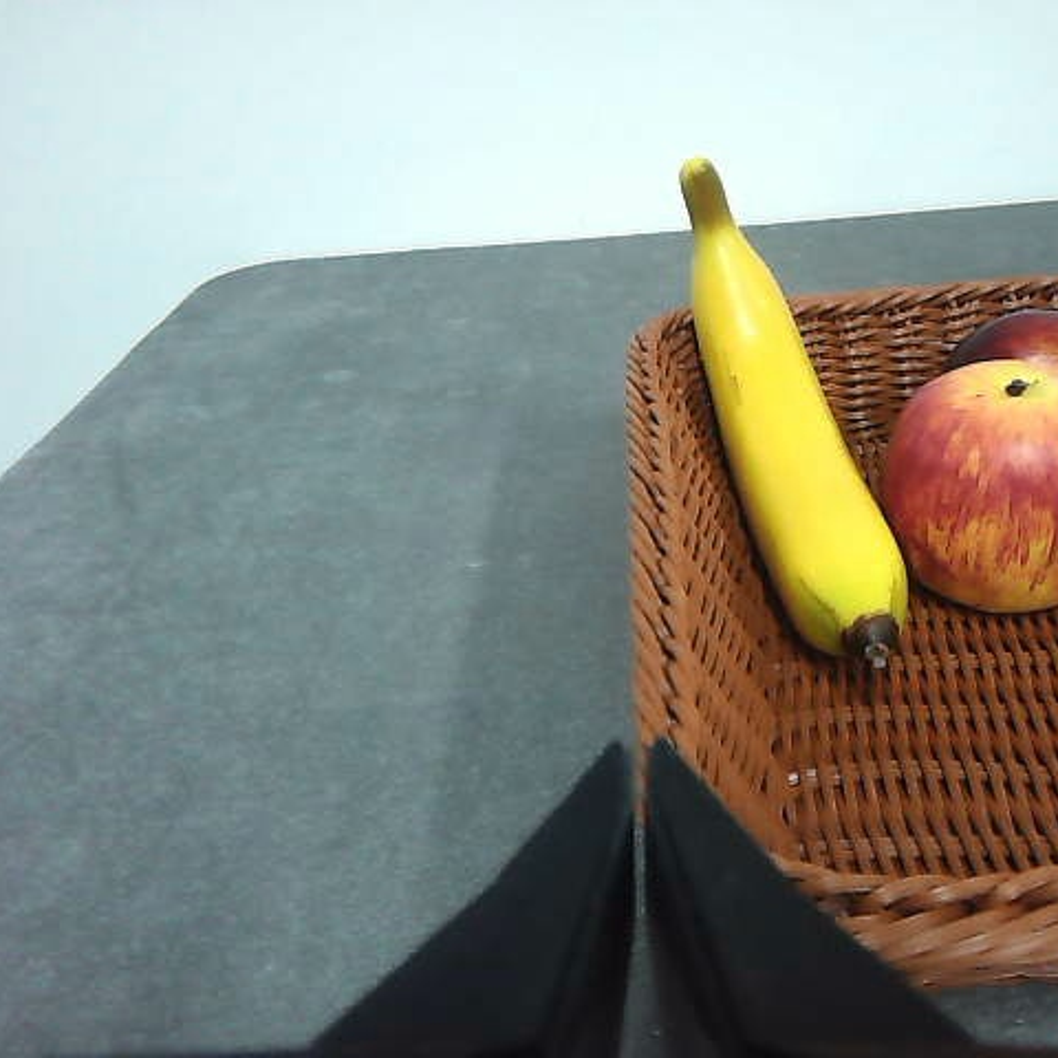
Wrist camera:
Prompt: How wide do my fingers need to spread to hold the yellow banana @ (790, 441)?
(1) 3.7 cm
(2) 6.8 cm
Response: 1

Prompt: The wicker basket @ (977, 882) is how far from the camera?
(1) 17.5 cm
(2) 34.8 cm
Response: 1

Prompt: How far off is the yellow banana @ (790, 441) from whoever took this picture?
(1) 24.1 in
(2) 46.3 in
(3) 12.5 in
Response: 3

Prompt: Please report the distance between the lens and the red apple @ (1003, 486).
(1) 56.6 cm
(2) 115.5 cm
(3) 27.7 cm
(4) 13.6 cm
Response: 3

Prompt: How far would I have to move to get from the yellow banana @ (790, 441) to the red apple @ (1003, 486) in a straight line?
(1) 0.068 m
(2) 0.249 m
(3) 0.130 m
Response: 1

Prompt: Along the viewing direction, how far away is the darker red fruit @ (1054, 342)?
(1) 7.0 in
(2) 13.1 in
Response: 2

